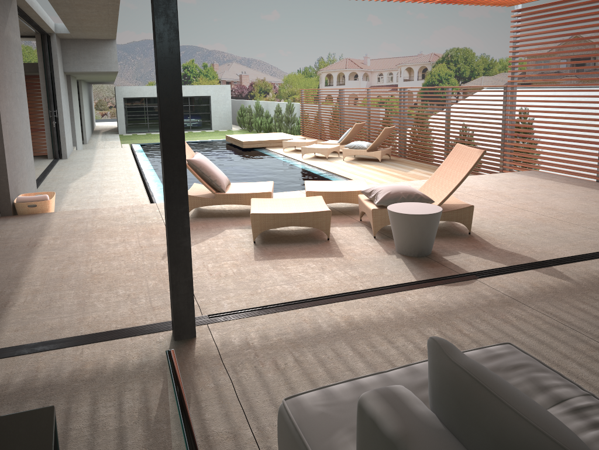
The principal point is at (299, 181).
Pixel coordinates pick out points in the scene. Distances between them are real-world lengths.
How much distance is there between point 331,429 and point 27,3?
9.57 meters

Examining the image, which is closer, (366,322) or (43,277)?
(366,322)

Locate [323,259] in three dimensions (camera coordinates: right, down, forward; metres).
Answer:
(0.20, 0.67, 4.41)

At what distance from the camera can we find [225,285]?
12.7 ft

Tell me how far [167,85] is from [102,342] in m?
1.52

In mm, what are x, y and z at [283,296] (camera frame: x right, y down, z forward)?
(-113, 811, 3643)

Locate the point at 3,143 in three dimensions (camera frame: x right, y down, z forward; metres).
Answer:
(-3.48, -0.45, 6.07)

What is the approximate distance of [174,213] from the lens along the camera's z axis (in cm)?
287

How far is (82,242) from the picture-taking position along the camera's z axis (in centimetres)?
505

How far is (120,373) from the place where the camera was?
2650 millimetres

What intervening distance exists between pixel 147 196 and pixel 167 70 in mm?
6343

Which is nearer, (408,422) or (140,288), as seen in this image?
(408,422)

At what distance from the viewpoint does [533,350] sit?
280 centimetres

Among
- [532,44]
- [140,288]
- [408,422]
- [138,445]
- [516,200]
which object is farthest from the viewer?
[532,44]

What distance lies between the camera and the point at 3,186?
614 centimetres

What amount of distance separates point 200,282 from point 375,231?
1.86m

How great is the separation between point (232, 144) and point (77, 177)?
670 centimetres

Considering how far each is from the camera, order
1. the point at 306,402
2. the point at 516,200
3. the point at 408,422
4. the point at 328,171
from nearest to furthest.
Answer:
1. the point at 408,422
2. the point at 306,402
3. the point at 516,200
4. the point at 328,171

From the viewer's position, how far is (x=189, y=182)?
396 inches

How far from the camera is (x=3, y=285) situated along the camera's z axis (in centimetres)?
397

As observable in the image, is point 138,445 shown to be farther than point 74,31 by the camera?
No

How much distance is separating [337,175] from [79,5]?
5.72 metres

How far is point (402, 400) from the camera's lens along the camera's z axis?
112 cm
